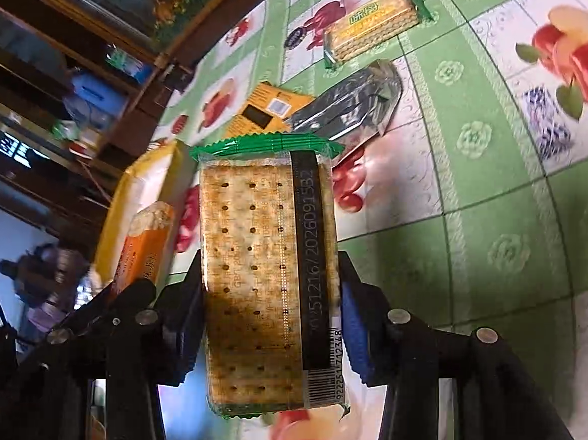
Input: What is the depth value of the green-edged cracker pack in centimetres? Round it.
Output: 10
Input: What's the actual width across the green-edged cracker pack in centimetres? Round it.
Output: 4
